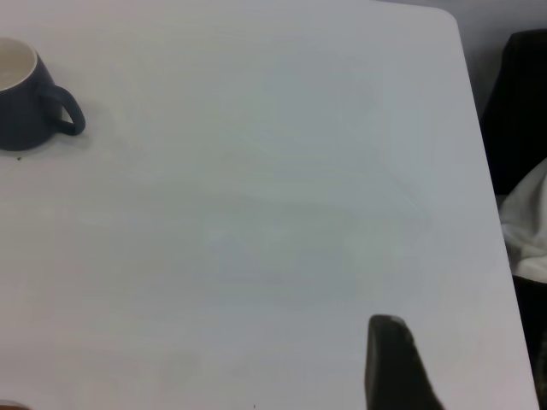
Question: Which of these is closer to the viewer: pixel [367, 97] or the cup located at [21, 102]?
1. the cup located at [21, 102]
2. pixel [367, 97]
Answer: 1. the cup located at [21, 102]

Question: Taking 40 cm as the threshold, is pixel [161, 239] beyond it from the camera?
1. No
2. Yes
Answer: 2. Yes

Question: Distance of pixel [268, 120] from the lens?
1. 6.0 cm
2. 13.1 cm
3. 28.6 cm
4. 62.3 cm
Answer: 4. 62.3 cm

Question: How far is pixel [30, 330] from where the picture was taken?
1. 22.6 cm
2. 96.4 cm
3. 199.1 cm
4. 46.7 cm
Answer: 4. 46.7 cm

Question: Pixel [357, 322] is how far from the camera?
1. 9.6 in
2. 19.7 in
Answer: 2. 19.7 in

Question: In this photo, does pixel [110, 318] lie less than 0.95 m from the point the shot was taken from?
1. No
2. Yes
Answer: 2. Yes

